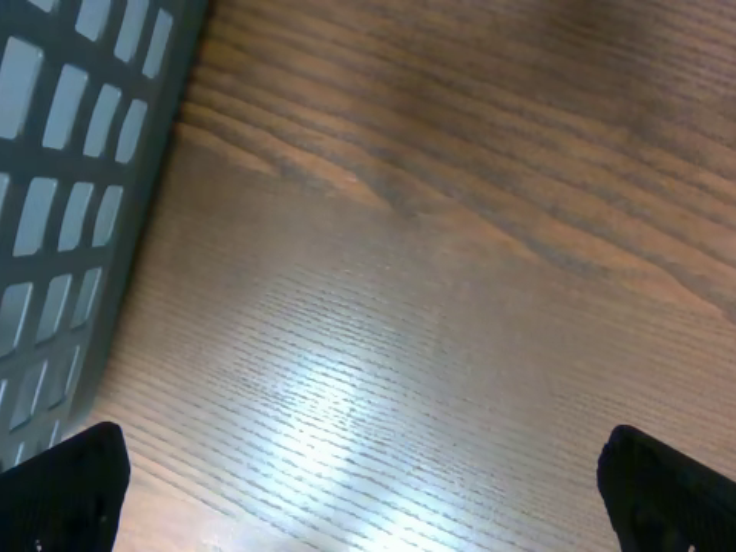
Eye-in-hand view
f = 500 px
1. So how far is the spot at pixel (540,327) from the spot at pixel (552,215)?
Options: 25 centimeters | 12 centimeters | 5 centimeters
5 centimeters
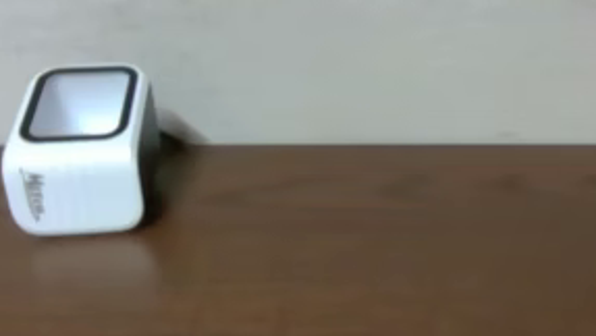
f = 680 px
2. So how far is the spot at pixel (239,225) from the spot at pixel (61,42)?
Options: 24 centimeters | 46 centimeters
24 centimeters
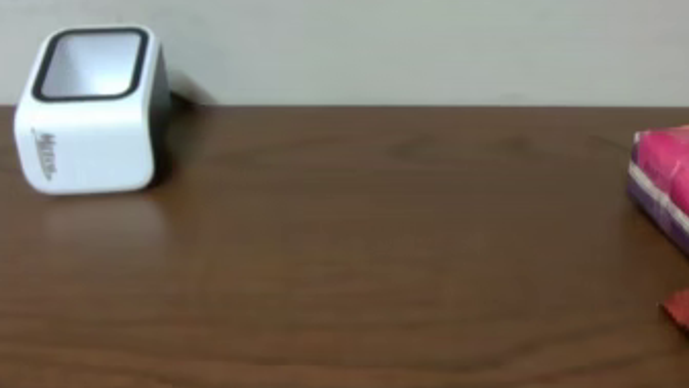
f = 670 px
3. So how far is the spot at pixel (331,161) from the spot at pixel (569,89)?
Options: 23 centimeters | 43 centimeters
23 centimeters
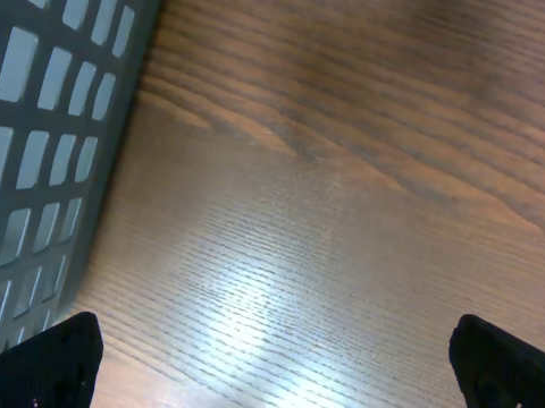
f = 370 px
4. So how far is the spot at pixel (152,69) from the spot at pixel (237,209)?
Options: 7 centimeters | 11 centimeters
11 centimeters
